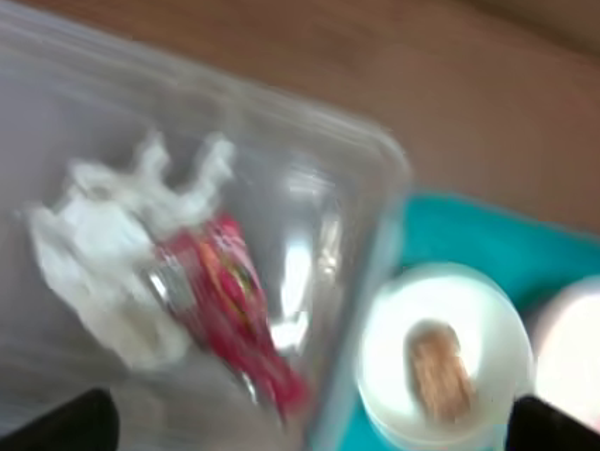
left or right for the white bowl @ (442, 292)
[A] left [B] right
B
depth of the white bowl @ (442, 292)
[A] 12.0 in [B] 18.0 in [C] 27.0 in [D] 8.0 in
A
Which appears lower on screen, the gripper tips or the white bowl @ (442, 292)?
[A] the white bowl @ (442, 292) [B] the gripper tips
B
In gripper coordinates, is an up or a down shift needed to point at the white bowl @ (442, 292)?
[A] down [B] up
A
